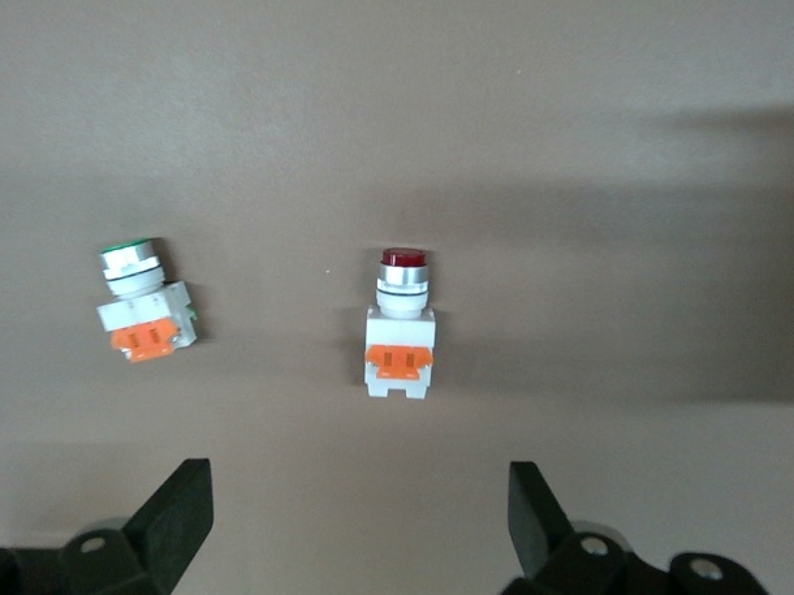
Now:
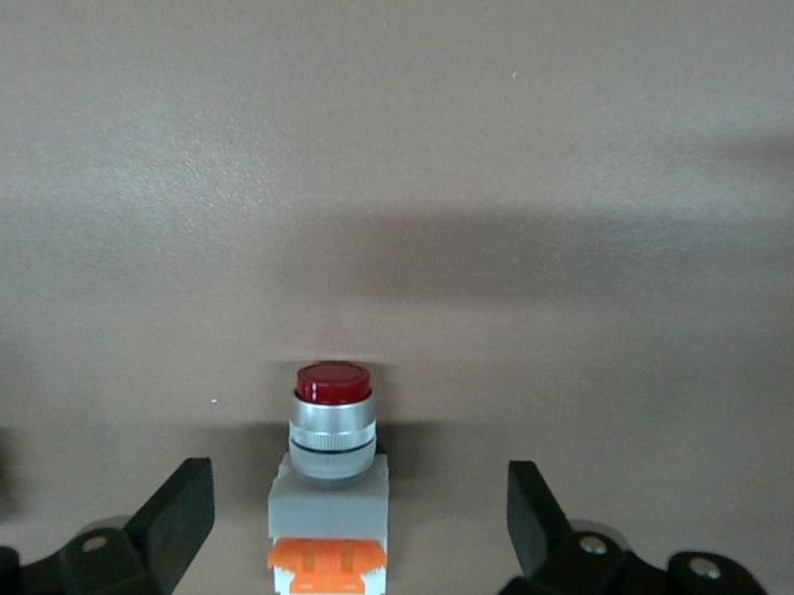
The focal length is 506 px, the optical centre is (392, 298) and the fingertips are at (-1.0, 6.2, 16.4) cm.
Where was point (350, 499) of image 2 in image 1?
[413, 322]
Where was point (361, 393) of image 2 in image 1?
[420, 262]
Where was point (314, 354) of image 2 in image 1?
[390, 244]
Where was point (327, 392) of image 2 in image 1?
[401, 259]
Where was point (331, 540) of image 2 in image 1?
[401, 346]
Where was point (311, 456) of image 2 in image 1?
[390, 297]
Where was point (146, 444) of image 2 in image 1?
[285, 297]
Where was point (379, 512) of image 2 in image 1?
[429, 330]
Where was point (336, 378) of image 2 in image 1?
[406, 253]
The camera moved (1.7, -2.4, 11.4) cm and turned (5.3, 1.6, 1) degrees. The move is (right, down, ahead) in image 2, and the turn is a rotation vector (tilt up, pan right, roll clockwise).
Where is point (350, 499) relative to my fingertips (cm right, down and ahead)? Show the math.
In image 1: (413, 322)
Lens distortion: small
With the camera's turn undone = (413, 322) rotated by (-5.3, -1.6, -1) degrees = (400, 369)
Shift in y = 369 - 499 = -130 px
Pixels from centre = 369 - 298 = 71 px
Depth = (focal length * move down - pixels from centre * move ahead) / shift = (506 * (-2.4) - 71 * 11.4) / (-130) = (-1214.4 - 809.4) / (-130) = -2023.8 / (-130) = 15.6 cm
Right of the camera = (x - centre x) * depth / focal length = (350 - 392) * 15.6 / 506 = -1.3 cm
Down from the camera = (y - centre y) * depth / focal length = (499 - 298) * 15.6 / 506 = 6.2 cm
Offset = (right, down, depth) - fingertips = (-1.3, 6.2, 15.6) - (-1.0, 6.2, 16.4) = (-0.3, 0.0, -0.8) cm
Between the fingers? yes
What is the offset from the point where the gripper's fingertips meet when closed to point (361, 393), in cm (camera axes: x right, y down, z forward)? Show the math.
In image 1: (420, 262)
Lens distortion: small
With the camera's turn undone = (420, 262) rotated by (-5.3, -1.6, -1) degrees = (406, 309)
Shift in y = 309 - 393 = -84 px
Pixels from centre = 309 - 298 = 11 px
Depth = (focal length * move down - pixels from centre * move ahead) / shift = (506 * (-2.4) - 11 * 11.4) / (-84) = (-1214.4 - 125.4) / (-84) = -1339.8 / (-84) = 15.9 cm
Right of the camera = (x - centre x) * depth / focal length = (361 - 392) * 15.9 / 506 = -1.0 cm
Down from the camera = (y - centre y) * depth / focal length = (393 - 298) * 15.9 / 506 = 3.0 cm
Offset = (right, down, depth) - fingertips = (-1.0, 3.0, 15.9) - (-1.0, 6.2, 16.4) = (0.0, -3.2, -0.5) cm
Between the fingers? no
